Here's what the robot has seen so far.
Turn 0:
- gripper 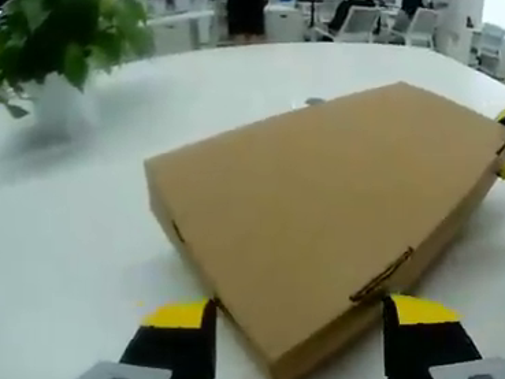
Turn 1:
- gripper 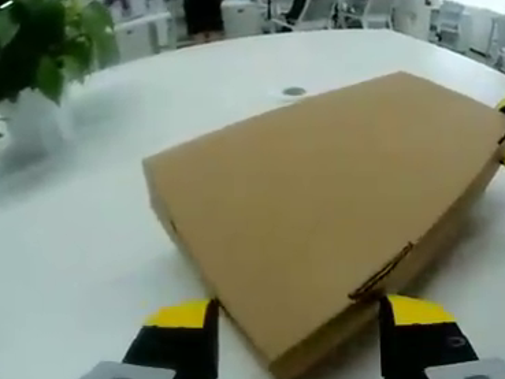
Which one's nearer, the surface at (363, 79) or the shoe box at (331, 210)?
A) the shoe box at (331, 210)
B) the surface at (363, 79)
A)
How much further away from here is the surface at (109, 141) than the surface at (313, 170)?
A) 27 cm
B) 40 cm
A)
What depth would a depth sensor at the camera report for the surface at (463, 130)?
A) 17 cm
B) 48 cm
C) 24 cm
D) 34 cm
A)
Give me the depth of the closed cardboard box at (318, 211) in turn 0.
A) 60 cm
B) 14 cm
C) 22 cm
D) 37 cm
B)
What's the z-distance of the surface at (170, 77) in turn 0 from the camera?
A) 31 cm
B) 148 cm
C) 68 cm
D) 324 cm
C)
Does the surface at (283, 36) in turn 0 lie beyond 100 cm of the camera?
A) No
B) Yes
B)
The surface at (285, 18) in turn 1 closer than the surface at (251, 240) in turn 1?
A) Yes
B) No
B)
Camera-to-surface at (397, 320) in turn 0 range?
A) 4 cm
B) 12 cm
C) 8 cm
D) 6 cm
C)
